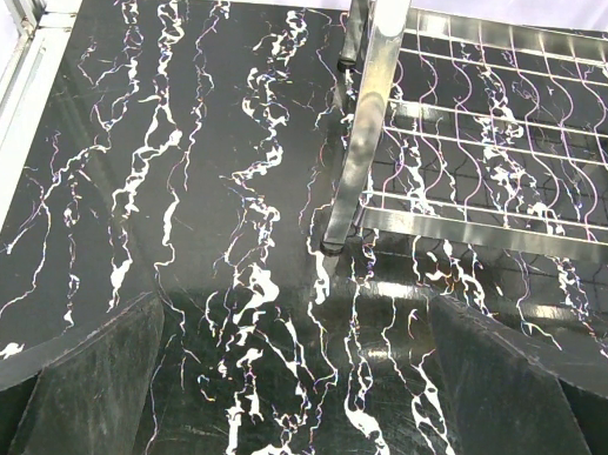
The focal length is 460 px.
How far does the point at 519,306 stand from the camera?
1.378ft

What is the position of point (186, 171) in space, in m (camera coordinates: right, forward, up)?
(-0.119, 0.465, 0.057)

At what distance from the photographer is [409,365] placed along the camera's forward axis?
38.1 centimetres

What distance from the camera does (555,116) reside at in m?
0.56

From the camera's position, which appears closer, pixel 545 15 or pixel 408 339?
pixel 408 339

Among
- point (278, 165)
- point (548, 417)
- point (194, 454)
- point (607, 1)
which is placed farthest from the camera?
point (607, 1)

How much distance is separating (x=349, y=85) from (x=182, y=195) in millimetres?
246

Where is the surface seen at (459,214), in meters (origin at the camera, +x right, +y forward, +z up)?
(0.159, 0.470, 0.013)

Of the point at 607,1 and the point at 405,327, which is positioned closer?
the point at 405,327

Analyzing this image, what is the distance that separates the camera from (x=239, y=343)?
377 millimetres

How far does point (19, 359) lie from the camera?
8.9 cm

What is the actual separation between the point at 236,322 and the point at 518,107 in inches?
16.91

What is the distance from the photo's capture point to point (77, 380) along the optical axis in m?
0.09

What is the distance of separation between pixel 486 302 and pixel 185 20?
490 mm

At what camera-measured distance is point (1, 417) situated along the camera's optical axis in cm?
6.7

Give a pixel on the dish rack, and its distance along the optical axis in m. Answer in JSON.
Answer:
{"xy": [368, 102], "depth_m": 0.300}

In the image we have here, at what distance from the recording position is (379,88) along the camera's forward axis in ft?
0.96

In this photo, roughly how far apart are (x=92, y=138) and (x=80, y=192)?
69 millimetres
